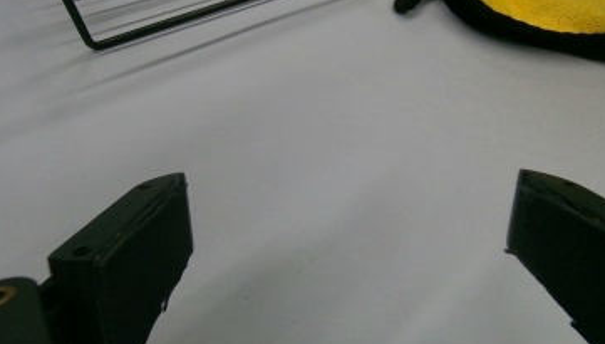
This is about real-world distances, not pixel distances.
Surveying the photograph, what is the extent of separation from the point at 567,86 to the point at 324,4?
158mm

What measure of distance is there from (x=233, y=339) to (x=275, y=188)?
6.0 cm

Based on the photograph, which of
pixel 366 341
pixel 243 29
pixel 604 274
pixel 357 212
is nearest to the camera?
pixel 604 274

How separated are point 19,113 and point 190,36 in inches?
3.60

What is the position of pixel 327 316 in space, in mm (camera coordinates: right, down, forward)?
(9, 50, 127)

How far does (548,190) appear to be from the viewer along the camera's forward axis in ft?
0.26

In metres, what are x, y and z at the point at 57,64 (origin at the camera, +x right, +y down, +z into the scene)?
(-0.124, -0.055, 0.186)

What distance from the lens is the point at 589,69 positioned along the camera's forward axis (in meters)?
0.22

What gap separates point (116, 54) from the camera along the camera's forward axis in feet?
0.64

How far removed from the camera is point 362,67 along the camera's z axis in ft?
0.67

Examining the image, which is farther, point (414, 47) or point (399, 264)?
point (414, 47)

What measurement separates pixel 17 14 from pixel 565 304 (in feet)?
0.91

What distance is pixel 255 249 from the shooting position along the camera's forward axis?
13.9 cm

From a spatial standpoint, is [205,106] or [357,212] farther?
[205,106]

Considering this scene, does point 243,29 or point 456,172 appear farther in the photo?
point 243,29

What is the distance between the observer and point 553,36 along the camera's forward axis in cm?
21.8

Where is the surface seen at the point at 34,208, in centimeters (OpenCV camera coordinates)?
(-10.2, 1.4, 14.1)

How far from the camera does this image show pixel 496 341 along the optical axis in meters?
0.13

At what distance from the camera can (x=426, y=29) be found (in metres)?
0.23

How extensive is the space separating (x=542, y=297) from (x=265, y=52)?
17.5 centimetres

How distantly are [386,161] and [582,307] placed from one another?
0.335ft

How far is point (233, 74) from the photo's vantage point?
192 millimetres

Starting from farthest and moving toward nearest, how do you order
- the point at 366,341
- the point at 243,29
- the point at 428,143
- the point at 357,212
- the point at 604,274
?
the point at 243,29
the point at 428,143
the point at 357,212
the point at 366,341
the point at 604,274
